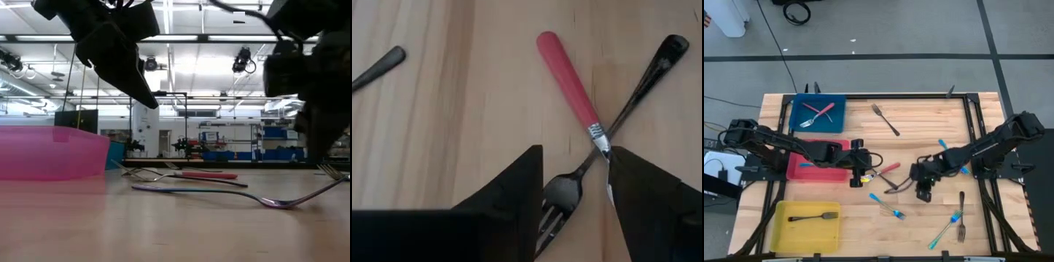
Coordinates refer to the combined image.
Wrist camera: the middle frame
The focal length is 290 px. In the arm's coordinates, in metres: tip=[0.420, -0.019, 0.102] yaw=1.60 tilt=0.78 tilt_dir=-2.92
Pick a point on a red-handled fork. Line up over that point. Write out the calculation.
Red-handled fork: at (571, 91)
Spot straight below the gripper: (600, 197)
Gap right in the picture ≈ -0.017 m
Gap up in the picture ≈ 0.082 m
Picture right, in the arm's axes = (cos(yaw), sin(yaw)) = (cos(1.60), sin(1.60)) = (-0.029, 1.000)
Picture up, in the arm's axes = (-sin(yaw), cos(yaw)) = (-1.000, -0.029)
Move = gap right * picture right + gap up * picture up = -0.017 * (-0.029, 1.000) + 0.082 * (-1.000, -0.029) = (-0.082, -0.019) m
New position = tip + move = (0.420, -0.019) + (-0.082, -0.019) = (0.338, -0.038) m
Distance to move = sqrt((-0.082)^2 + (-0.019)^2) = 0.084 m
Lined up to begin with (within 0.02 m)? 0.084 >= 0.02, so no
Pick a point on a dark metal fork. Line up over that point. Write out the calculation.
Dark metal fork: at (630, 105)
Spot straight below the gripper: (600, 197)
Gap right in the picture ≈ 0.027 m
Gap up in the picture ≈ 0.067 m
Picture right, in the arm's axes = (cos(yaw), sin(yaw)) = (cos(1.60), sin(1.60)) = (-0.029, 1.000)
Picture up, in the arm's axes = (-sin(yaw), cos(yaw)) = (-1.000, -0.029)
Move = gap right * picture right + gap up * picture up = 0.027 * (-0.029, 1.000) + 0.067 * (-1.000, -0.029) = (-0.068, 0.025) m
New position = tip + move = (0.420, -0.019) + (-0.068, 0.025) = (0.352, 0.006) m
Distance to move = sqrt((-0.068)^2 + 0.025^2) = 0.072 m
Lined up to begin with (within 0.02 m)? 0.072 >= 0.02, so no
